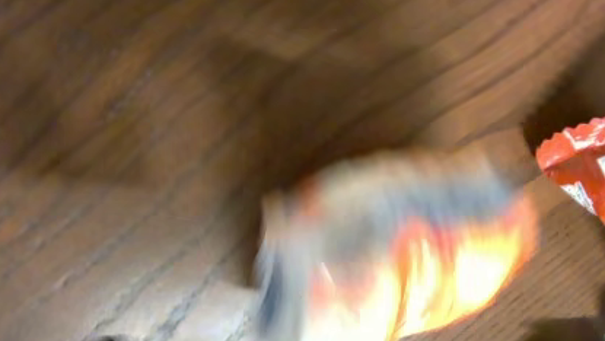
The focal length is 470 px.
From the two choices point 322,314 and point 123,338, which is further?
point 123,338

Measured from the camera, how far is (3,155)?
12.7 cm

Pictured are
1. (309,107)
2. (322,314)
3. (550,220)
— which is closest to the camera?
(322,314)

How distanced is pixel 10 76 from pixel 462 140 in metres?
0.131

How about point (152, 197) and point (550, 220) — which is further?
point (550, 220)

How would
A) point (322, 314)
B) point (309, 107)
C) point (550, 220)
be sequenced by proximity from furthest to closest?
1. point (550, 220)
2. point (309, 107)
3. point (322, 314)

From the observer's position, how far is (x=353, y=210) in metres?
0.128

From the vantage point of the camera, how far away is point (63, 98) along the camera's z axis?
0.127 meters

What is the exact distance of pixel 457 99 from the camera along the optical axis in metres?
0.152

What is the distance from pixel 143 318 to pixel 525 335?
14.3cm

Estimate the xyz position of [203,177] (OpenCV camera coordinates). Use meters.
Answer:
(-0.028, 0.002, 0.140)

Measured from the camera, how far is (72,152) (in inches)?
5.14

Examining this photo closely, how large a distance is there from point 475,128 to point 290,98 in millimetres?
64

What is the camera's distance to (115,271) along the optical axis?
0.139m

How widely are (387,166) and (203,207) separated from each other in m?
0.056

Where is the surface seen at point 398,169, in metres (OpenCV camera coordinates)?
(0.029, 0.000, 0.139)

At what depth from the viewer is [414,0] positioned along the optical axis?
0.143m

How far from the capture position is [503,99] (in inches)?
6.14

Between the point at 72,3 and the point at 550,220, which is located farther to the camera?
the point at 550,220

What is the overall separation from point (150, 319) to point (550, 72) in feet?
0.503

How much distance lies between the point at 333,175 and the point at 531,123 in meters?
0.074

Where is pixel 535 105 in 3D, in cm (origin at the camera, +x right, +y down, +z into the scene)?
(8.1, -2.2, 15.9)

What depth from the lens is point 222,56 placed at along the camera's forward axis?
134 millimetres
